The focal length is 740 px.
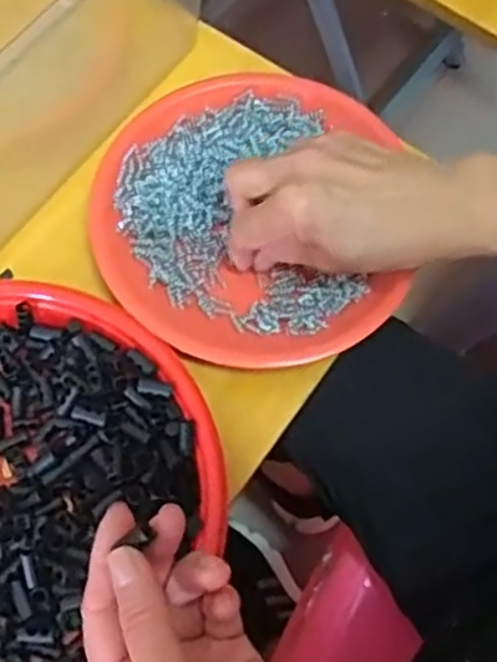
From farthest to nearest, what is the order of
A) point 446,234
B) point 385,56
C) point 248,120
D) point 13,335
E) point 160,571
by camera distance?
point 385,56 > point 248,120 > point 13,335 > point 446,234 > point 160,571

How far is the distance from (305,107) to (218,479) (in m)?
0.243

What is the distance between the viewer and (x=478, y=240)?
35.6 cm

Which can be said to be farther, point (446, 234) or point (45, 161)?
point (45, 161)

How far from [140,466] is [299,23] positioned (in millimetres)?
900

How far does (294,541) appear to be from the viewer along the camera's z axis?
0.845 meters

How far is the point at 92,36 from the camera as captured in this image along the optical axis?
1.557ft

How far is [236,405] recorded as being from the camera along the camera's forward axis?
0.432 m

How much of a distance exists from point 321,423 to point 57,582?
0.201 m

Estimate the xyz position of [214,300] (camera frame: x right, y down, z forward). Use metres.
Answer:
(-0.020, -0.018, 0.439)

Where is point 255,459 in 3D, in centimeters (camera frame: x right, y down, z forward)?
(0.4, 7.3, 41.9)

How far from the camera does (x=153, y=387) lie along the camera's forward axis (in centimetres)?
39.3

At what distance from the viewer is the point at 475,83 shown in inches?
43.48

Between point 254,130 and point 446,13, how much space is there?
186mm

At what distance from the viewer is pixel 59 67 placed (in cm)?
47.2

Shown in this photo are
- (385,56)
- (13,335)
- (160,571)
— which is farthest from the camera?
(385,56)

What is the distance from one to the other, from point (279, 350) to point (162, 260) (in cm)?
9.2

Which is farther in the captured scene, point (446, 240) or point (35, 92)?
point (35, 92)

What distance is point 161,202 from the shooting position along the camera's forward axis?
44.5cm

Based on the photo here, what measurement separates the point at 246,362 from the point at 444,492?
6.03 inches

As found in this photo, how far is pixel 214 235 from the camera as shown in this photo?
44.8 cm

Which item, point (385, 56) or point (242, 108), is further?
point (385, 56)

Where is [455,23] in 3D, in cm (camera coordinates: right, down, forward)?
(15.0, -22.4, 52.7)
